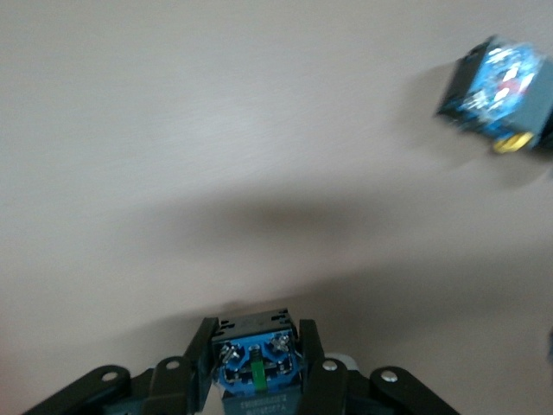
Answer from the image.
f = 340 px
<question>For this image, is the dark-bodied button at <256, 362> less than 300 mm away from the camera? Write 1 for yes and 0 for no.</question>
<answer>1</answer>
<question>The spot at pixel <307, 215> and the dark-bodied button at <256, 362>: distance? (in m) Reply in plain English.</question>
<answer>The real-world distance between the spot at pixel <307, 215> and the dark-bodied button at <256, 362> is approximately 0.08 m.</answer>
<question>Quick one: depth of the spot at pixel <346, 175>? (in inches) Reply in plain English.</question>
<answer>Seen from the camera, the spot at pixel <346, 175> lies at a depth of 7 in.</answer>
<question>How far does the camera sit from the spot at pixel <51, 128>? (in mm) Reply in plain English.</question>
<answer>In this image, the depth of the spot at pixel <51, 128> is roughly 172 mm.</answer>
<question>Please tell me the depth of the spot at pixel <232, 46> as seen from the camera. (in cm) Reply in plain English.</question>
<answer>Seen from the camera, the spot at pixel <232, 46> lies at a depth of 17 cm.</answer>
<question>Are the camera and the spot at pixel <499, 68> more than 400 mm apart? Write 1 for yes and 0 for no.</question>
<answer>0</answer>
